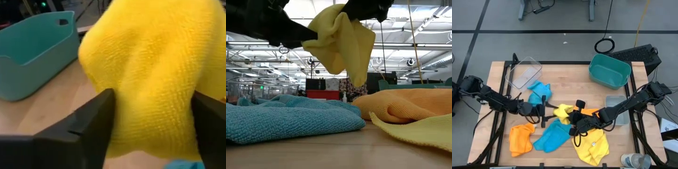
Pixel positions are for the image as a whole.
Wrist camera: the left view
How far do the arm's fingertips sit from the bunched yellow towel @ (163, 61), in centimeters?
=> 3
